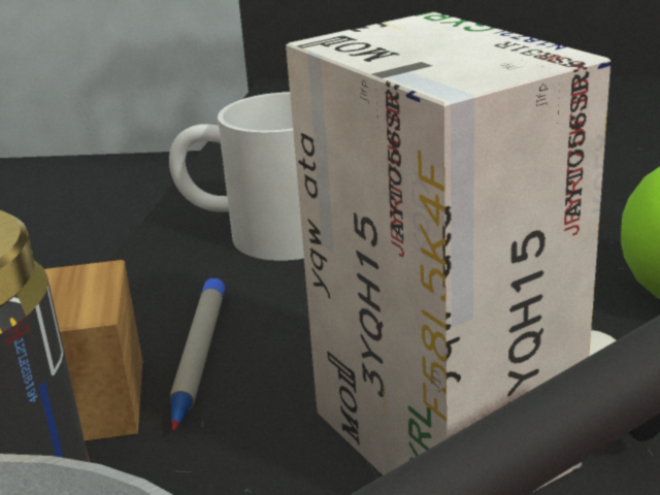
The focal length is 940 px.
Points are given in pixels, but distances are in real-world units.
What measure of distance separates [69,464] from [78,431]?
0.095 m

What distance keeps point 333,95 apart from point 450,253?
0.236 feet

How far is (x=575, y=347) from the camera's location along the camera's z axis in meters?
0.346

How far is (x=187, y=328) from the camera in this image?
49.1 cm

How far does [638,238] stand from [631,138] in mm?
258

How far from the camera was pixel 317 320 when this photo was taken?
39.0cm

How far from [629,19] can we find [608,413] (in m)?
0.642

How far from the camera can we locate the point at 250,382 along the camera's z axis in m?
0.444

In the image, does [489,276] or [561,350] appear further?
[561,350]

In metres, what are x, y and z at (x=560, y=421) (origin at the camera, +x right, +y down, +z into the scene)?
(0.057, 0.043, 0.232)

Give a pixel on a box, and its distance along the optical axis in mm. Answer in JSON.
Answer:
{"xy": [443, 222], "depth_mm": 289}

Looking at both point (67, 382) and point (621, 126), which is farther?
point (621, 126)

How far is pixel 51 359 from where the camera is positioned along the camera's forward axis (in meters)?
0.315

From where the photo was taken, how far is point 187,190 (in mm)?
579

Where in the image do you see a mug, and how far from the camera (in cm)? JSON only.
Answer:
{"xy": [251, 174], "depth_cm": 53.3}

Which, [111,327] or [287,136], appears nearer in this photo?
[111,327]

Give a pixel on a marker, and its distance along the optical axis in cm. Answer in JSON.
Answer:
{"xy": [195, 351], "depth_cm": 45.0}

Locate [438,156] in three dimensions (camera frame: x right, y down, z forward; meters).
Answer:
(0.032, -0.027, 0.281)

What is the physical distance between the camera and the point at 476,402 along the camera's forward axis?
327 mm

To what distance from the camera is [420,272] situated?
1.014ft
